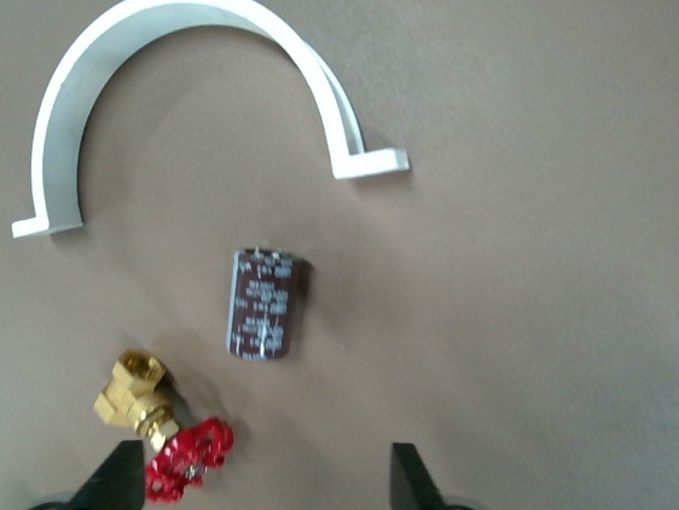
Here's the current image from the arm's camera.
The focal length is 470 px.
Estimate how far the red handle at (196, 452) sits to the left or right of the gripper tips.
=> left 3.5 cm
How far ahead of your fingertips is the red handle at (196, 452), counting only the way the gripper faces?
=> 4.7 cm
